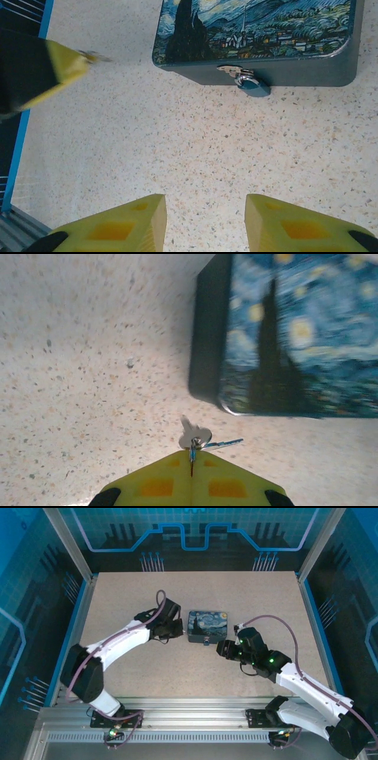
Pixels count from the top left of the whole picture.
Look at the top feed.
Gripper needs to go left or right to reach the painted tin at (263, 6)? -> right
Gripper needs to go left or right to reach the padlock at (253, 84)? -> right
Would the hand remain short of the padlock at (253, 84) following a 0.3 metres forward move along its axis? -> no
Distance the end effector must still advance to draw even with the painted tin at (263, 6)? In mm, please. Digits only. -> 130
